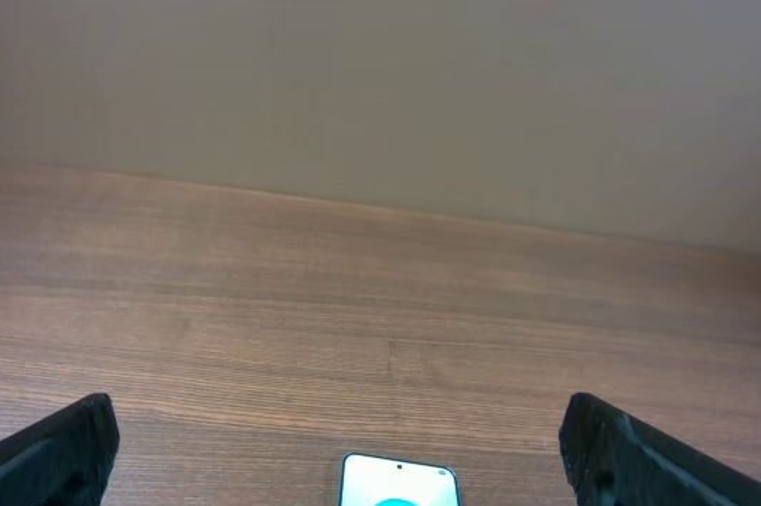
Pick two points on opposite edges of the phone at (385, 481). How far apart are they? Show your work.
Actual size ≈ 6.8 cm
Edge pixels: (341, 481), (456, 481)
Apparent size = 456 - 341 = 115 px
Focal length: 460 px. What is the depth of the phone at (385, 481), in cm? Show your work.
Distance from the camera = focal length × actual size / apparent size = 460 × 6.8 / 115 = 27.2 cm
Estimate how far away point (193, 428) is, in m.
0.285
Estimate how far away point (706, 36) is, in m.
0.534
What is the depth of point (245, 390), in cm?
31.8
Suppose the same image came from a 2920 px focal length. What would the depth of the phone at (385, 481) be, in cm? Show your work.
Distance from the camera = focal length × actual size / apparent size = 2920 × 6.8 / 115 = 172.7 cm
